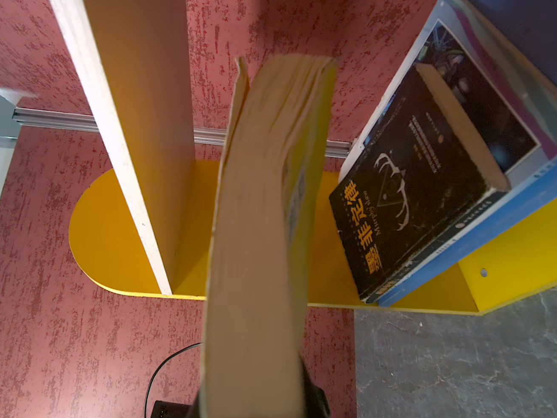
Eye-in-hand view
distance the black book at (416, 185) to the point at (406, 376) = 41.5 cm.
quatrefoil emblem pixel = No quatrefoil emblem in view.
